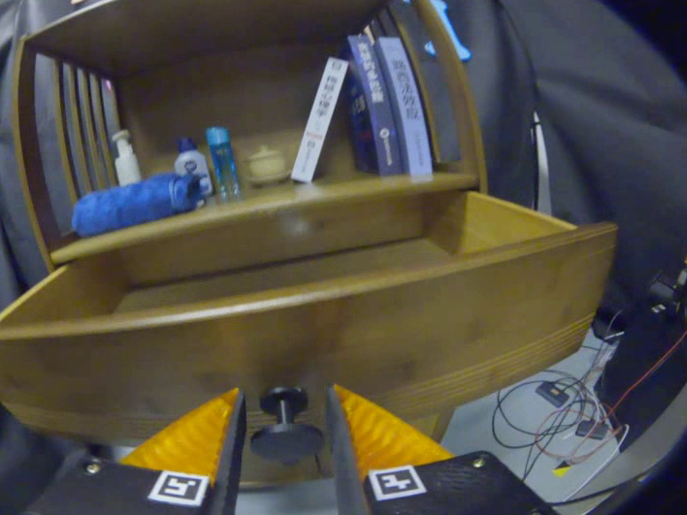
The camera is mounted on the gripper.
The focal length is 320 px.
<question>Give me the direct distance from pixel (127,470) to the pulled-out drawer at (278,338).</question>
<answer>roughly 93 millimeters</answer>
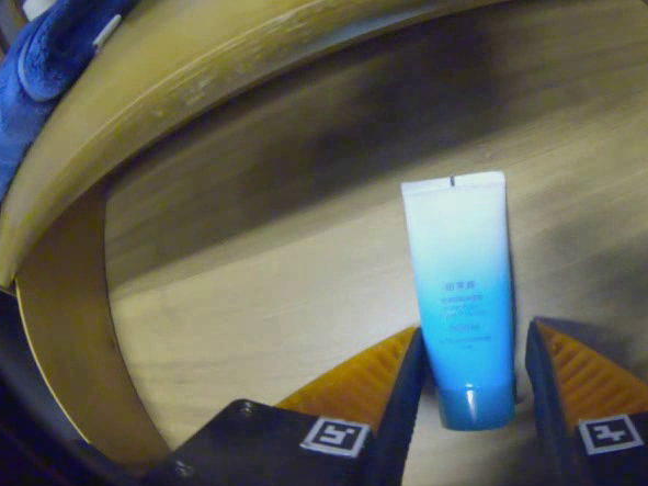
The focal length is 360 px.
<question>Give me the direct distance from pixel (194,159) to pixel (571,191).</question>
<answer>roughly 259 millimeters</answer>
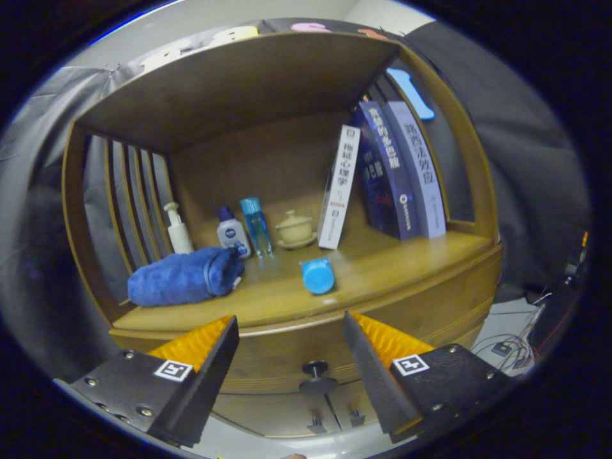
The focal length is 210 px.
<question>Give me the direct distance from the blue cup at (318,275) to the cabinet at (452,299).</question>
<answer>roughly 158 millimeters</answer>
